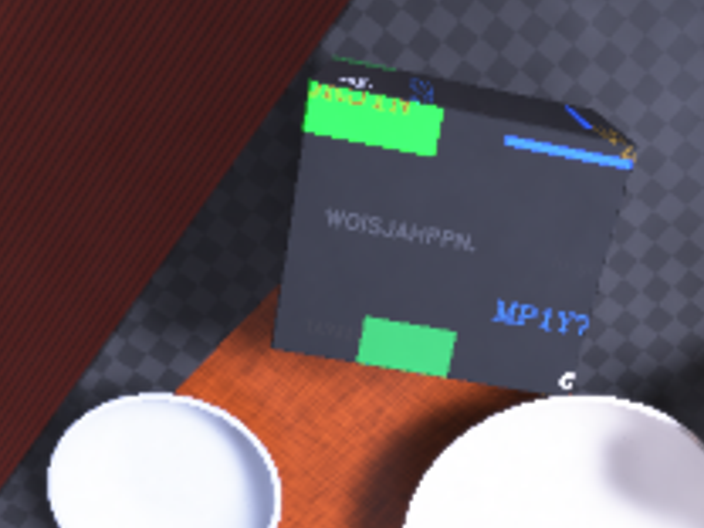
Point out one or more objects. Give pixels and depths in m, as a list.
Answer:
- box (448, 228): 0.318 m

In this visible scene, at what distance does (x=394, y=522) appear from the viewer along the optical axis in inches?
18.43

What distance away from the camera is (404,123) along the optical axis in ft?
1.003

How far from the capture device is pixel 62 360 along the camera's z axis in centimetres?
127.6

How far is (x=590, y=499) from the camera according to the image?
449 mm

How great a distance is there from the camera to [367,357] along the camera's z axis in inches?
13.35

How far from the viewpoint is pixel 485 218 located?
1.034 feet

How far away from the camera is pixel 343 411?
1.466ft
